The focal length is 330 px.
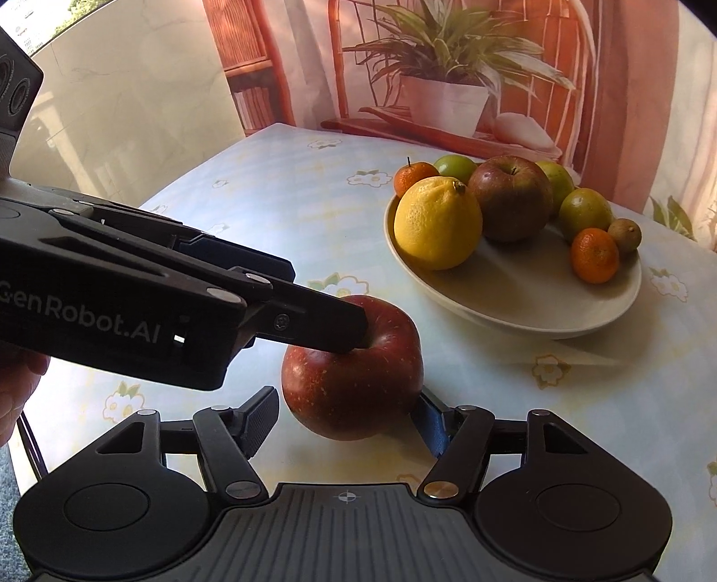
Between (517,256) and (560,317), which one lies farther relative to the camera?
(517,256)

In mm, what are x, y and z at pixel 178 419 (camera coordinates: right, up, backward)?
(-109, -77, -172)

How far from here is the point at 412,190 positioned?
0.649ft

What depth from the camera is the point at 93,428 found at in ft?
0.556

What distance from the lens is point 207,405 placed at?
0.178 metres

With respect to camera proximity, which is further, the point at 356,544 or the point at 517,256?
the point at 517,256

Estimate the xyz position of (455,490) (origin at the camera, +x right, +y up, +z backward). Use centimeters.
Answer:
(1.9, -3.9, -5.5)

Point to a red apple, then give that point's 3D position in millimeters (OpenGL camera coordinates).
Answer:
(355, 368), at (-1, -25, -108)

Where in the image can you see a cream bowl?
(515, 323)

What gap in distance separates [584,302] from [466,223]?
0.322 ft

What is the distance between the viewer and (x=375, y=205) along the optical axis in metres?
0.299

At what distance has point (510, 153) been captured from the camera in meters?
0.423

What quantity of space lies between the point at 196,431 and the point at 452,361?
5.62 inches

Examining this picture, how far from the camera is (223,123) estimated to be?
86.9cm

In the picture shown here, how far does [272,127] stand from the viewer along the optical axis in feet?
1.799

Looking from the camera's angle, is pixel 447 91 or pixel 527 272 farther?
pixel 447 91

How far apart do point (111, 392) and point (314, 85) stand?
1.930 ft

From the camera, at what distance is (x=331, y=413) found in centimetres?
10.7

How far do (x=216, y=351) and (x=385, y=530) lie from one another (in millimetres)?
43
